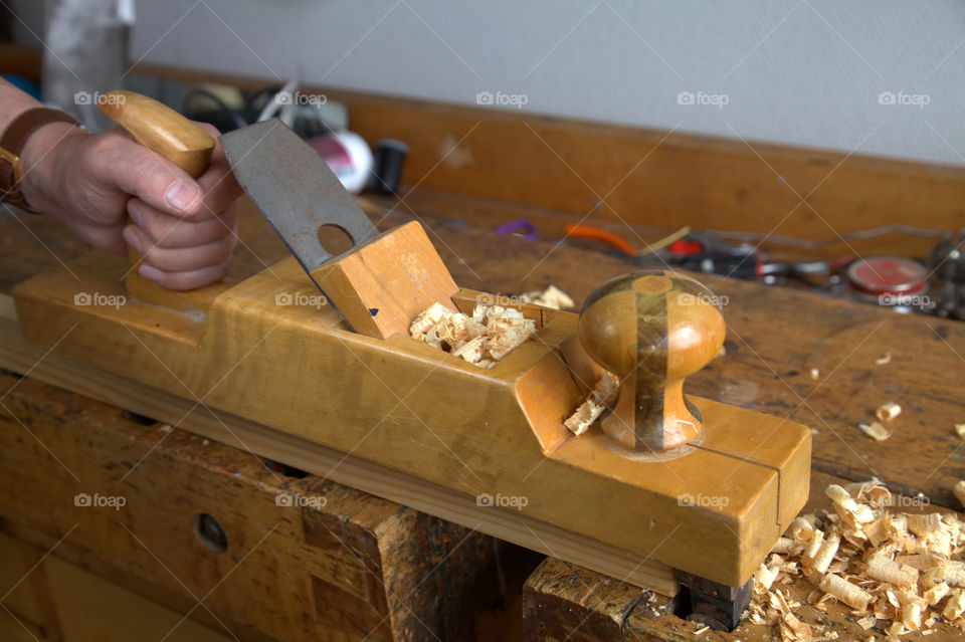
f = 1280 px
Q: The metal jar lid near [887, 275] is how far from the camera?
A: Approximately 1051 millimetres
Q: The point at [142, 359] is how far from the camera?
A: Approximately 772 millimetres
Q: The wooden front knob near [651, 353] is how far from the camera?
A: Approximately 592 millimetres
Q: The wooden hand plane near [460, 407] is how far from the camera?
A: Approximately 643 millimetres
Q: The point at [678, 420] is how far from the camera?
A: Approximately 631 millimetres
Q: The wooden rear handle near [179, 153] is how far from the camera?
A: Approximately 738 millimetres
